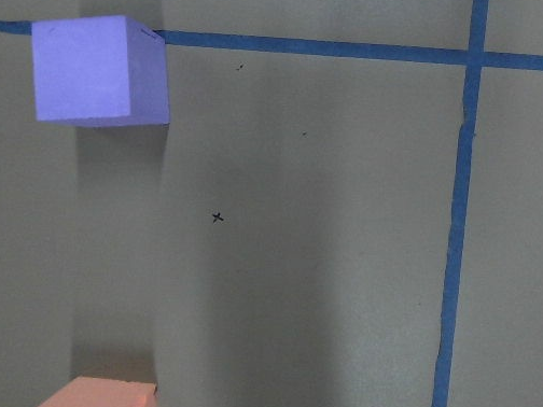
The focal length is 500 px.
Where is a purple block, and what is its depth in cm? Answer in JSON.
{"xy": [99, 66], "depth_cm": 29.6}
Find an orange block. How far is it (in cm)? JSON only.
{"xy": [91, 404], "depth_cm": 32.5}
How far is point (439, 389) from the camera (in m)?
0.343
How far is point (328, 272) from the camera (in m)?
0.347
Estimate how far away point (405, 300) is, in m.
0.343
